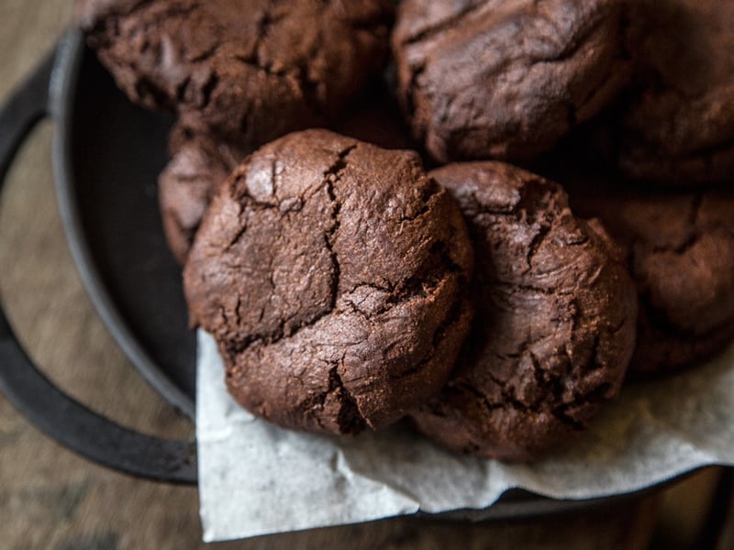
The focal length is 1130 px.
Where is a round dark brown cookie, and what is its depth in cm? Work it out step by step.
Location: (332, 281)
Edge pixels: (305, 133), (357, 430)
Size in pixels = sqrt((357 - 305)**2 + (430 - 133)**2) = 302 px
True size ~ 7.8 cm
Distance from the camera = focal length * true size / size in pixels = 1130 * 7.8 / 302 = 29.2 cm
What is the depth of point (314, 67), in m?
0.32
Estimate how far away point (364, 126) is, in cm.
33.4
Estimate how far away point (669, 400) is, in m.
0.33
